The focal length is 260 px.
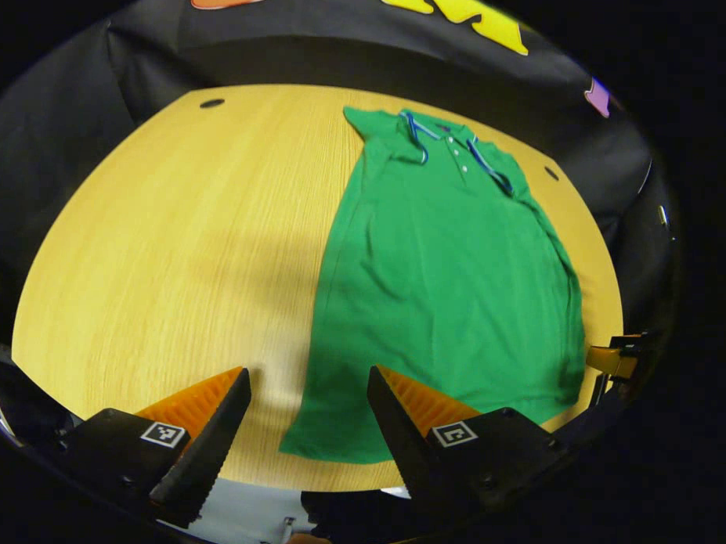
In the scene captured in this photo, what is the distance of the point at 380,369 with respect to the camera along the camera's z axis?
0.14m

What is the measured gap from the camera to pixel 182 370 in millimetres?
132

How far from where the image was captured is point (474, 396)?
0.17 metres

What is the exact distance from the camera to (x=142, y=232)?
171 mm

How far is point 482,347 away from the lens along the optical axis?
0.19m

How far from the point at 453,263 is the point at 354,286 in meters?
0.10

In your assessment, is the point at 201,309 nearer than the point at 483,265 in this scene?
Yes

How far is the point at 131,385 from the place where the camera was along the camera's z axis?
110mm

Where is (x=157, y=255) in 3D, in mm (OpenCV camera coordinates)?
(-180, -18, 166)

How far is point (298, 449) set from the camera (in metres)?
0.13

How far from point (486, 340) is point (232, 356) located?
8.09 inches

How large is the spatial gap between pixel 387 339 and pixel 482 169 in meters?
0.34

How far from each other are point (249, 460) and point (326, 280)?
0.17 meters

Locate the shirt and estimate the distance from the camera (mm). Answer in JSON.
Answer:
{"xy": [449, 276], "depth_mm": 218}

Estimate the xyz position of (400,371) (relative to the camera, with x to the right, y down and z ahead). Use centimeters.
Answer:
(3.0, 8.1, 16.8)

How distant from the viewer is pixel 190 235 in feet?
0.61

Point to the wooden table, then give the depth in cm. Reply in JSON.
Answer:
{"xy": [191, 237], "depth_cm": 18.5}

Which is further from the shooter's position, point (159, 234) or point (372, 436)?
point (159, 234)

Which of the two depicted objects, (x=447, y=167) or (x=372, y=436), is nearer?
(x=372, y=436)
